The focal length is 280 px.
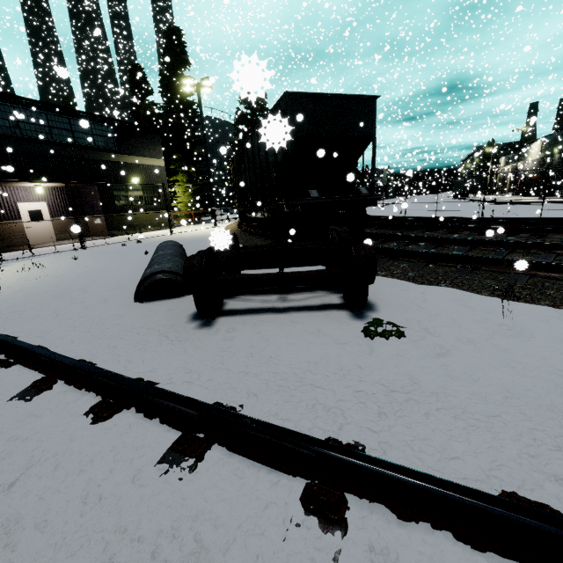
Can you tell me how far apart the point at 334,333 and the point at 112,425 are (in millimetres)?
2285

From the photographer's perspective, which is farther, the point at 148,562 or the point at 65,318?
the point at 65,318

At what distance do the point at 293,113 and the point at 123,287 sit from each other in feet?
21.3

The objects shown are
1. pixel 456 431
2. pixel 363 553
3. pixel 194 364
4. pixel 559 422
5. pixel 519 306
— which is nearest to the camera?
pixel 363 553

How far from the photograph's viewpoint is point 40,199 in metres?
17.4

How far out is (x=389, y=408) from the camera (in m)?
2.00

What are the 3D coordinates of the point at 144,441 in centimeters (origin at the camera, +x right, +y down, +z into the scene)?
(-87, 102, 179)

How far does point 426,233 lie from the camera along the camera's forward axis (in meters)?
10.2

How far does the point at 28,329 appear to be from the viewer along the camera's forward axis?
12.4ft

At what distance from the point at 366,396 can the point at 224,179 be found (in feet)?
132

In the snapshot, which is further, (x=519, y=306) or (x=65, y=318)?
(x=65, y=318)

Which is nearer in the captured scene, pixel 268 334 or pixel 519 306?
pixel 268 334

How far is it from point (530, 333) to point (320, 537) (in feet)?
10.3

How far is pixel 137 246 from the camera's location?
43.1 feet

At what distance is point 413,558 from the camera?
1125mm

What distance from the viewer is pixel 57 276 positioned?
25.1 ft

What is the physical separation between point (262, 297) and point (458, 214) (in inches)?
680

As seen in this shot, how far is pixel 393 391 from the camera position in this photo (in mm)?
2215

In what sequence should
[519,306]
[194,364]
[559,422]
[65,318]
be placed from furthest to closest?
[65,318]
[519,306]
[194,364]
[559,422]

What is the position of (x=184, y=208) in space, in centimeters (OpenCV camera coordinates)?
(-951, -710, 2753)

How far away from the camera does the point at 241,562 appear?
1.16 m

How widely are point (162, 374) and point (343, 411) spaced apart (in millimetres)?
1599

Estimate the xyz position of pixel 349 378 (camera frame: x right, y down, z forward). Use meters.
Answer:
(0.59, 0.84, 2.44)
